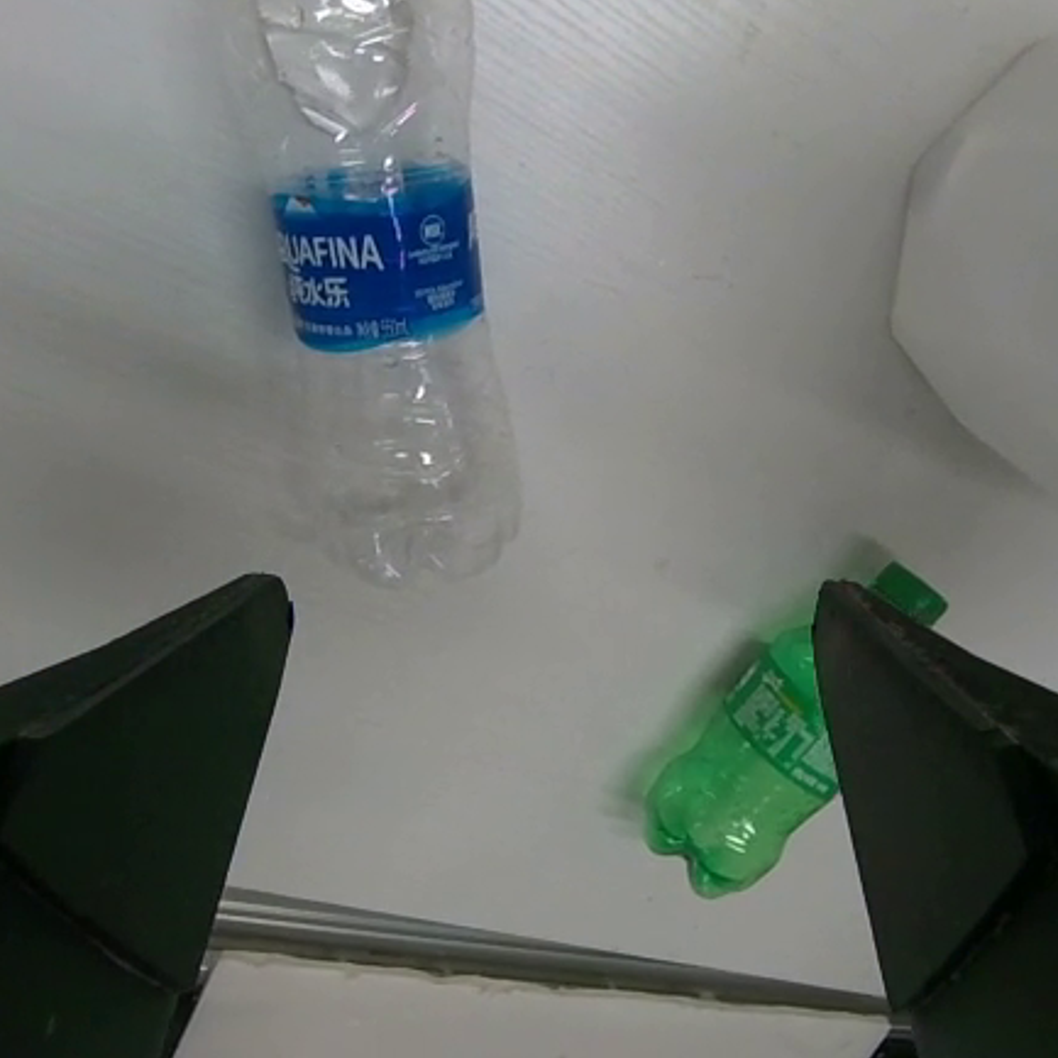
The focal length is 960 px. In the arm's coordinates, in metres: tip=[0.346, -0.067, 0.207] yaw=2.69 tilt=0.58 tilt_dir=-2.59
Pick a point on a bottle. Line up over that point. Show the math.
Bottle: at (726, 805)
Where the gripper would land: (403, 365)
Error right in the image ≈ 0.121 m
Error up in the image ≈ -0.204 m
Image right, in the arm's axes = (cos(yaw), sin(yaw)) = (cos(2.69), sin(2.69)) = (-0.900, 0.436)
Image up, in the arm's axes = (-sin(yaw), cos(yaw)) = (-0.436, -0.900)
Move = error right × image right + error up × image up = 0.121 × (-0.900, 0.436) + (-0.204) × (-0.436, -0.900) = (-0.020, 0.236) m
Target = tip + move = (0.346, -0.067) + (-0.020, 0.236) = (0.326, 0.169) m
Distance to move = √((-0.020)² + 0.236²) = 0.237 m
Already lined up (within 0.02 m)? 0.237 ≥ 0.02, so no
